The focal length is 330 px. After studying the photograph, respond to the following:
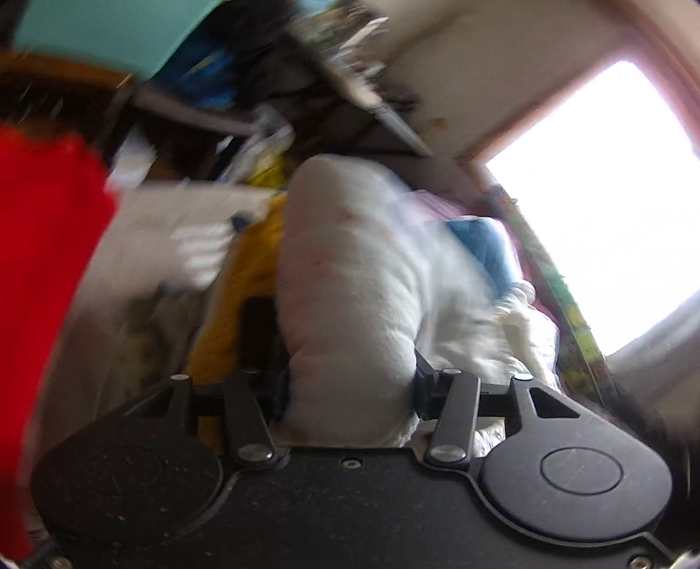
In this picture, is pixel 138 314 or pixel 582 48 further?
pixel 582 48

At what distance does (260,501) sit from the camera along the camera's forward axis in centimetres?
4.7

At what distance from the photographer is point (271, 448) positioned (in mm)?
62

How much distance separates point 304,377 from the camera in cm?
10.6

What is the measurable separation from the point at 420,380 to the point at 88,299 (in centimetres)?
30.5

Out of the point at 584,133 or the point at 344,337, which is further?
the point at 584,133

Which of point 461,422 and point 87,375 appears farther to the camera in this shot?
point 87,375

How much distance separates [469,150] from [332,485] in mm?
1854

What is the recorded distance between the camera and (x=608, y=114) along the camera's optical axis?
132.1cm

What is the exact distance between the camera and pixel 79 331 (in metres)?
0.212

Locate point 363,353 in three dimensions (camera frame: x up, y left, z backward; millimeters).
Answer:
(-24, -4, -108)

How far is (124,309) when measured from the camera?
0.271 m

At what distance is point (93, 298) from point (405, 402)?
0.302 meters

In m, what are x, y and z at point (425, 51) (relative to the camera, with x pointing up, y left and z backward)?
(1.420, -0.451, -1.607)

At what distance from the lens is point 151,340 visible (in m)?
0.275

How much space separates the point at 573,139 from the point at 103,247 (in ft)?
6.921

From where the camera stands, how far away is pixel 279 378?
3.97 inches
